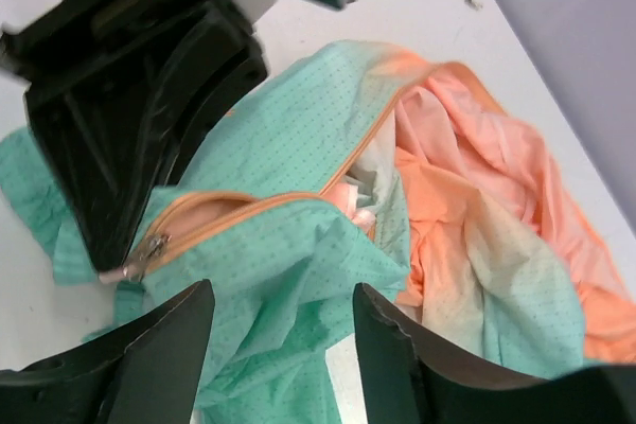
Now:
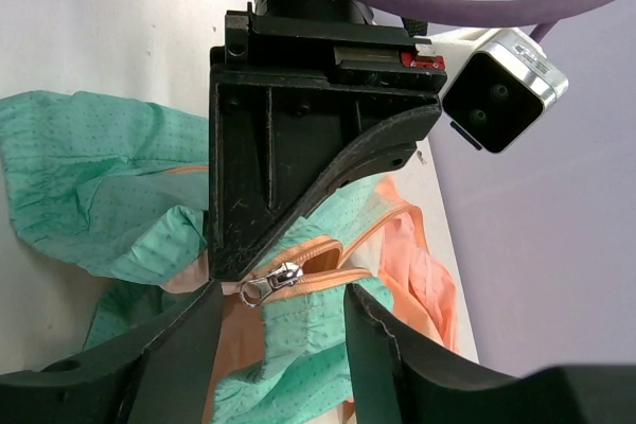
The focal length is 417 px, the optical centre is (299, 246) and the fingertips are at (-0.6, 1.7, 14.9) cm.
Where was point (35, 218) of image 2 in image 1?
[52, 233]
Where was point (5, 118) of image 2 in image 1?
out of view
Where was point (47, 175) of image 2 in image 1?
[43, 198]
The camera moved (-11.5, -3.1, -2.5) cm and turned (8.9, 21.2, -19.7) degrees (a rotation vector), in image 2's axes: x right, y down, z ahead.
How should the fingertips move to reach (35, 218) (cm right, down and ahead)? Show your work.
Same point in image 1: (52, 233)
Lens distortion: small
With the camera's turn undone = (52, 233) rotated by (-8.9, -21.2, 19.7) degrees = (-205, 159)
Parallax in x = -205 - 35 = -240 px
Pixels from centre = -205 - 299 = -504 px
Depth = (focal length × move right - pixels from centre × move ahead) / parallax = (417 × (-11.5) - (-504) × (-2.5)) / (-240) = (-4795.5 - 1260) / (-240) = -6055.5 / (-240) = 25.2 cm
Right of the camera ≈ -16.2 cm
Down from the camera ≈ -1.7 cm
From the fingertips = (right, down, depth) - fingertips = (-16.2, -1.7, 25.2) - (-0.6, 1.7, 14.9) = (-15.6, -3.4, 10.3) cm
Between the fingers? no
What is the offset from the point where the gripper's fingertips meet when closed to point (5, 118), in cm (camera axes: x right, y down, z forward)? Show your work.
Same point in image 1: out of view, so can't triangulate
Depth by eye ≈ 24.1 cm
Right of the camera ≈ -17.2 cm
Down from the camera ≈ -7.5 cm
From the fingertips = (right, down, depth) - fingertips = (-17.2, -7.5, 24.1) - (-0.6, 1.7, 14.9) = (-16.6, -9.2, 9.2) cm
Between the fingers? no
